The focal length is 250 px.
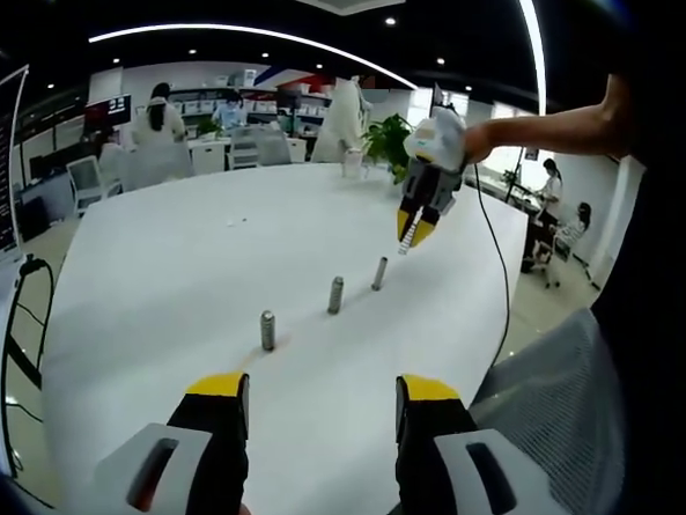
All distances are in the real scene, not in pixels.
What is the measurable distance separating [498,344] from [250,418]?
0.37 meters

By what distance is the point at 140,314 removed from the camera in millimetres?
259

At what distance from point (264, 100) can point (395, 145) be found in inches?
214.94

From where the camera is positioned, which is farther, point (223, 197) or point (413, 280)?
point (223, 197)

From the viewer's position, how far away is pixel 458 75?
12.504ft

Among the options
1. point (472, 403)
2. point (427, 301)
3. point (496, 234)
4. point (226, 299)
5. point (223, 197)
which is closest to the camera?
point (472, 403)

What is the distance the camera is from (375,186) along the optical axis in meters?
1.06

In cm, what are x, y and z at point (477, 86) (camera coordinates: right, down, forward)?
(302.5, -377.5, 381.8)

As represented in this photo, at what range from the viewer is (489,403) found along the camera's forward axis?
0.23 metres

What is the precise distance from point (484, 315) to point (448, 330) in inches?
4.11

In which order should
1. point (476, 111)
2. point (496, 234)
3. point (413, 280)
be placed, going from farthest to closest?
point (476, 111) > point (496, 234) > point (413, 280)

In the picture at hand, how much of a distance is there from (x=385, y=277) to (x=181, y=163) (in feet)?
4.19

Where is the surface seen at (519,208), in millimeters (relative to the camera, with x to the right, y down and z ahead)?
(2244, -626, 2467)

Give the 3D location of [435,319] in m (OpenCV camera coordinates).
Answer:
(0.148, 0.097, 0.361)

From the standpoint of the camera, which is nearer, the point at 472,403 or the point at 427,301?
the point at 472,403

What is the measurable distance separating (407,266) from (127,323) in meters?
0.51

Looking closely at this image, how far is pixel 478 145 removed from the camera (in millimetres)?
299

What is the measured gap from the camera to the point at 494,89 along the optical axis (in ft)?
11.82

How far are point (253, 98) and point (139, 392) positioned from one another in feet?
20.11

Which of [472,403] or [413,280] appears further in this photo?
[413,280]

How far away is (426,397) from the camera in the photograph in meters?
0.08

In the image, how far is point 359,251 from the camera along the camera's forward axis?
0.51 metres

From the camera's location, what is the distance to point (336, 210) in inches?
28.09
